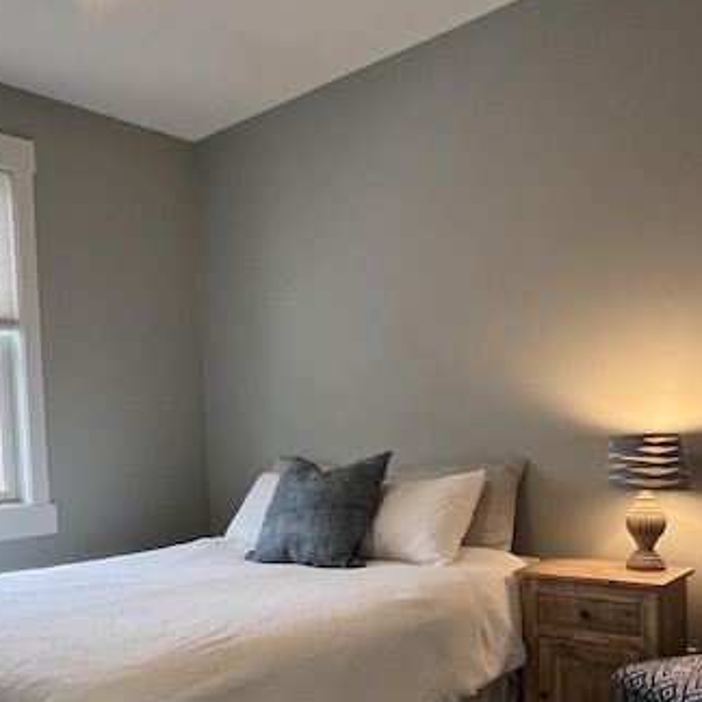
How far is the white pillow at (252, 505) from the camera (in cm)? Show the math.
Opposite edges: (266, 471), (238, 546)
True size ≈ 35.4 cm
Size in the image = sqrt((266 - 238)^2 + (546 - 471)^2) = 80 px
Focal length ≈ 780 px
Distance = focal length * true size / size in the image = 780 * 35.4 / 80 = 345.1 cm
